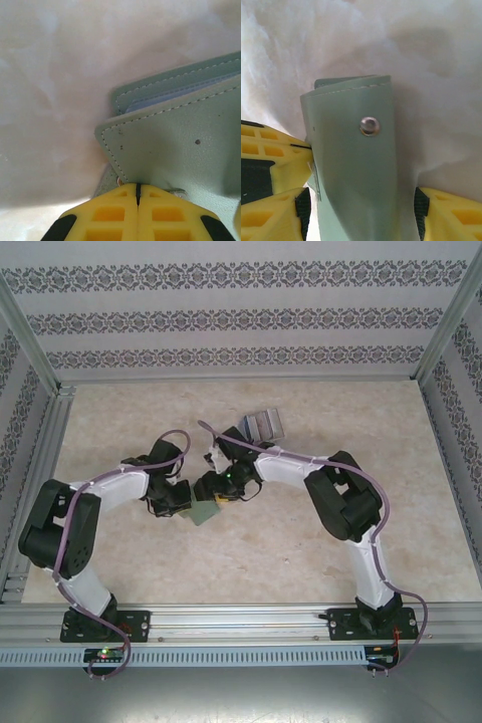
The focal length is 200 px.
**Determine the vertical component, in the gripper camera image, of the card holder near x=205, y=151's offset from the gripper's pointing line.**
Go 28 millimeters up.

**How far does the camera sit from the card holder near x=205, y=151?**
It's 78 millimeters away.

**Estimate how far the card holder near x=205, y=151 sits to the left or right of the gripper tips.**
It's 26 millimeters to the right.

